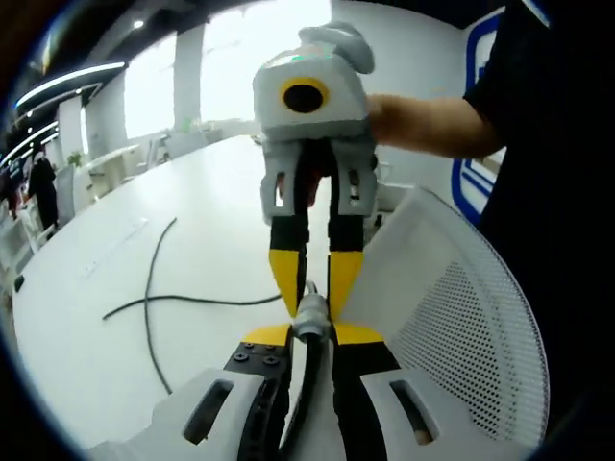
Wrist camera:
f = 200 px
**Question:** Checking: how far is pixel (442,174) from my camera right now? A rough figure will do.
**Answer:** about 1.8 m

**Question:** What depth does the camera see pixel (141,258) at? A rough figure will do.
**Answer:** about 0.4 m

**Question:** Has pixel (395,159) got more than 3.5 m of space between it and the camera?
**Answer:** nope

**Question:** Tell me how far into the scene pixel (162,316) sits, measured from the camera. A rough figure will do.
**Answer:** about 0.3 m

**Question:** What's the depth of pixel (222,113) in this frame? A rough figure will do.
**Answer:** about 2.2 m

